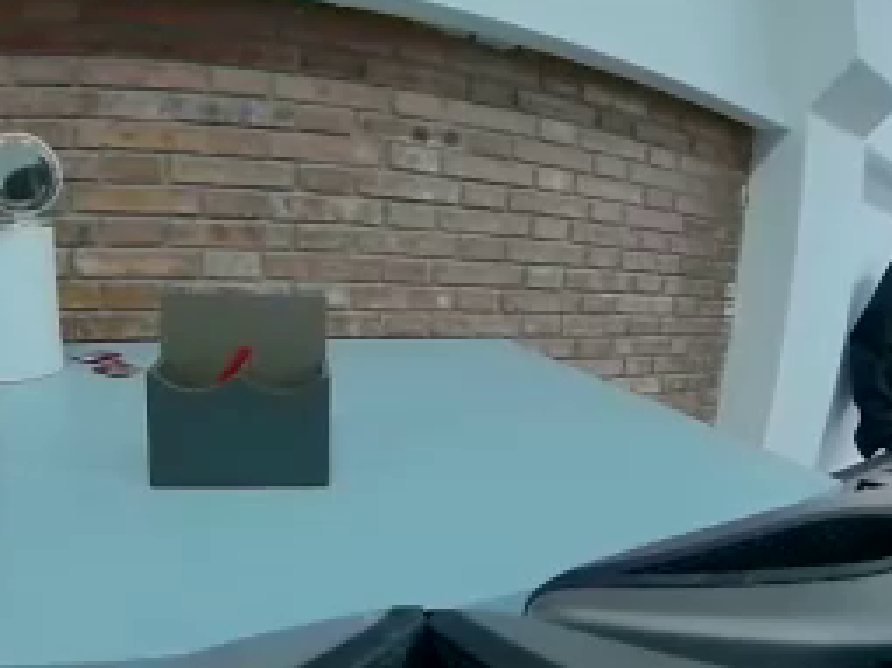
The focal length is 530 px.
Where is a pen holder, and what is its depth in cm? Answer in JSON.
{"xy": [246, 431], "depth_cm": 42.3}
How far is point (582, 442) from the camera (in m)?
0.588
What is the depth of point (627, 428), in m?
0.643
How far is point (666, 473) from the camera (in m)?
0.513
